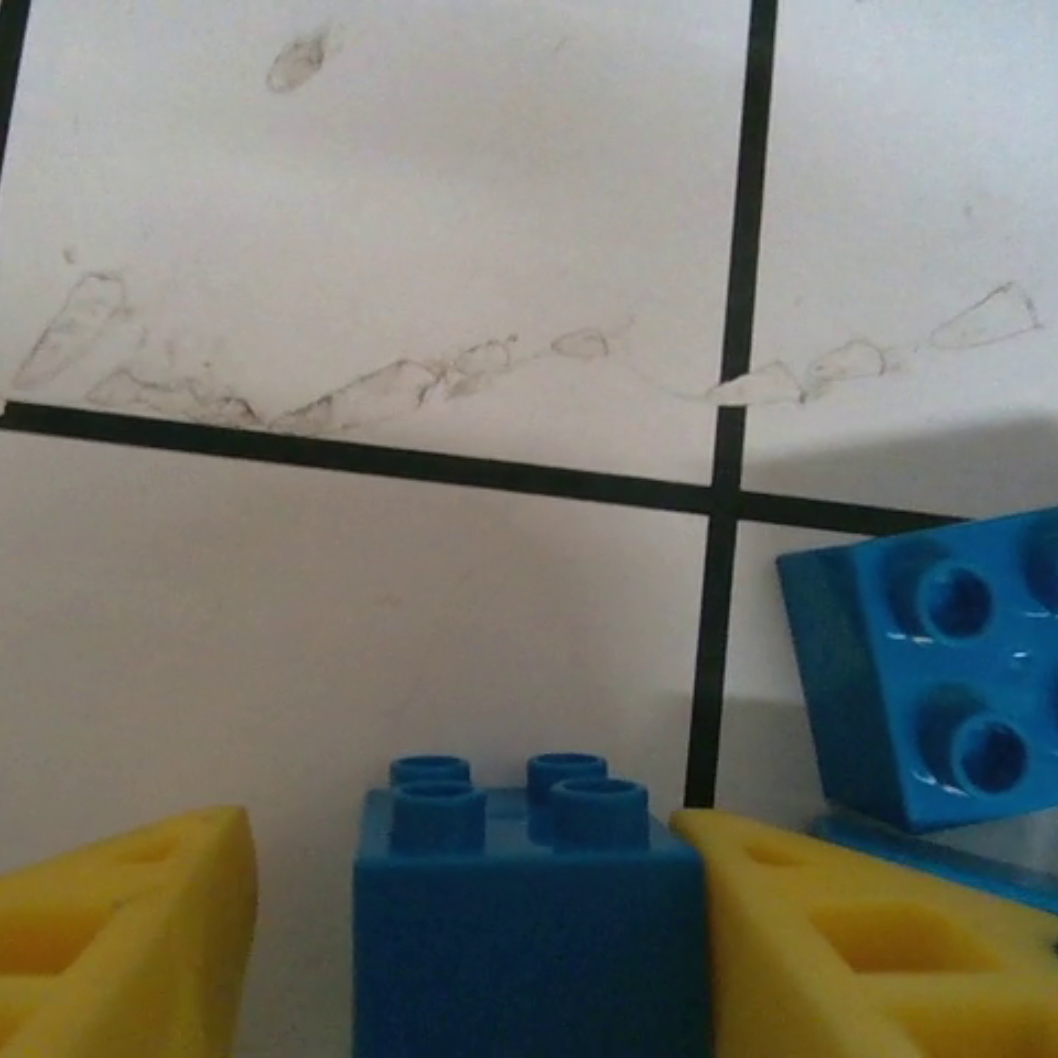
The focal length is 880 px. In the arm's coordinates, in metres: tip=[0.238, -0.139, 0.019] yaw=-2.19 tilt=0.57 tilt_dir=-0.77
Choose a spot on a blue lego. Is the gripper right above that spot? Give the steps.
Blue lego: at (525, 937)
Going straight down, the gripper lands at: (456, 851)
Offset right in the picture ≈ 0.005 m
Offset up in the picture ≈ -0.004 m
Picture right, in the arm's axes = (cos(yaw), sin(yaw)) = (cos(-2.19), sin(-2.19)) = (-0.580, -0.814)
Picture up, in the arm's axes = (-sin(yaw), cos(yaw)) = (0.814, -0.580)
Move = offset right · picture right + offset up · picture up = 0.005 · (-0.580, -0.814) + (-0.004) · (0.814, -0.580) = (-0.006, -0.002) m
Goal = tip + move = (0.238, -0.139) + (-0.006, -0.002) = (0.232, -0.141) m
Length of the move = √((-0.006)² + (-0.002)²) = 0.006 m
Lined up (within 0.02 m)? 0.006 < 0.02, so yes
